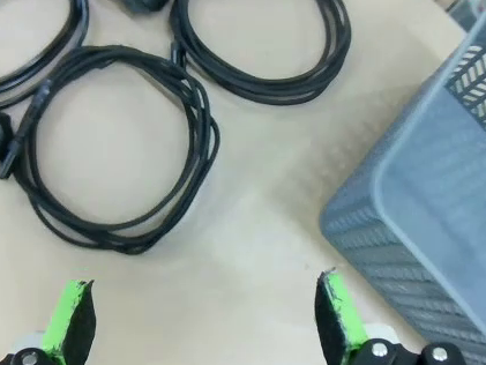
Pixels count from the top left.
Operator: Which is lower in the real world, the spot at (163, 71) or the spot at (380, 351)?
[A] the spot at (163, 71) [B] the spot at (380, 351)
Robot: A
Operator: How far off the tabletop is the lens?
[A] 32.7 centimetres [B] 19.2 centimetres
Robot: A
